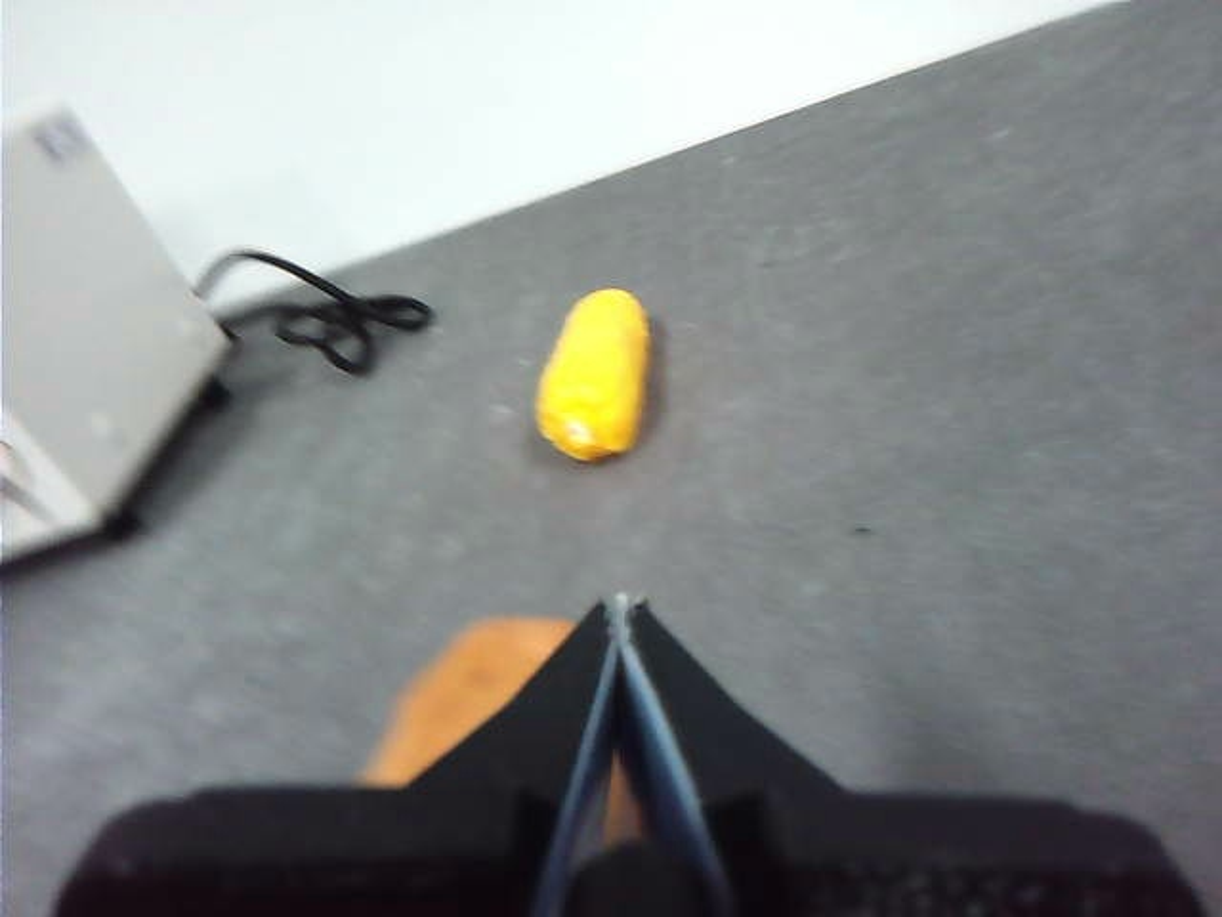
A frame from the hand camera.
How wide does the corn at (x=592, y=383) measure (centimetres)? Number only. 4.7
Find the depth of the corn at (x=592, y=383). (in centimetres) Number only. 38.3
